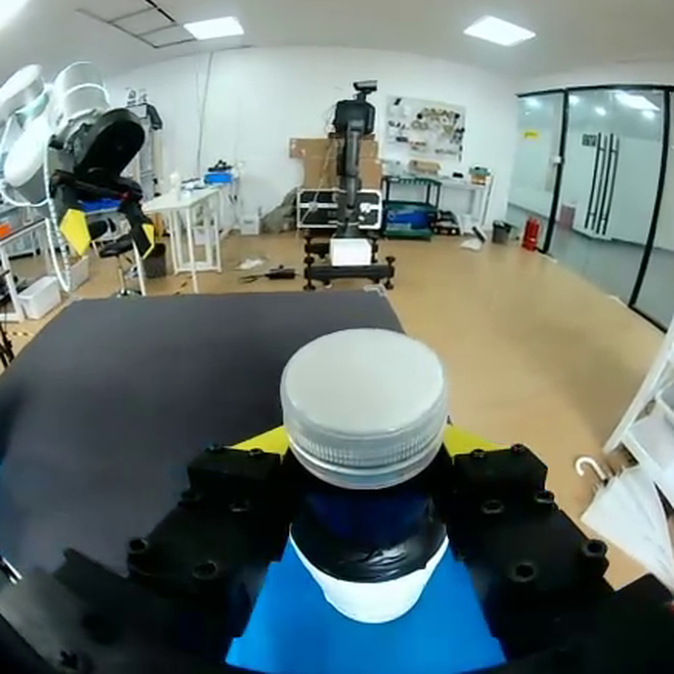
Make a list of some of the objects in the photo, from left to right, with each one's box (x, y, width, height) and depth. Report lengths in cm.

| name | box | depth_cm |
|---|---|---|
| white table | [143, 186, 79, 106] | 168.0 |
| cardboard box | [289, 135, 90, 23] | 343.4 |
| cardboard box | [302, 157, 80, 34] | 349.9 |
| black trash can | [492, 220, 20, 25] | 402.3 |
| red fire extinguisher | [522, 217, 18, 34] | 395.7 |

